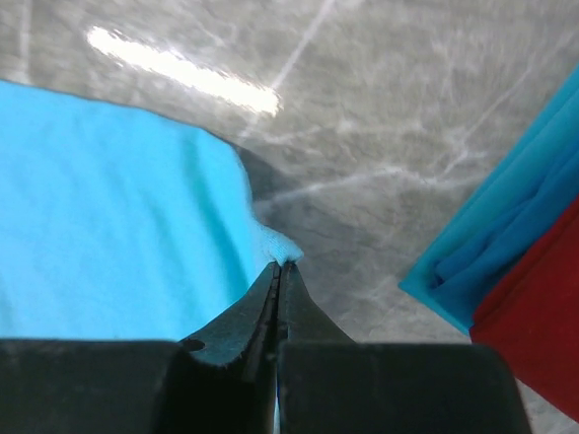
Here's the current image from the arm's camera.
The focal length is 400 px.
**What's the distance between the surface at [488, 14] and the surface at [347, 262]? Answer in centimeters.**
13.7 centimeters

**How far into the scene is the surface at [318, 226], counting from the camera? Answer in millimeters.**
215 millimeters

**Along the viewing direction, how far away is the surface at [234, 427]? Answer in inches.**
2.3 inches

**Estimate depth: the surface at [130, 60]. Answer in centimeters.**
21.6 centimeters

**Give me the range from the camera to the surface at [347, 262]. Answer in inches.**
8.5 inches

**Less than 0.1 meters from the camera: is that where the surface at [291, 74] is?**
No

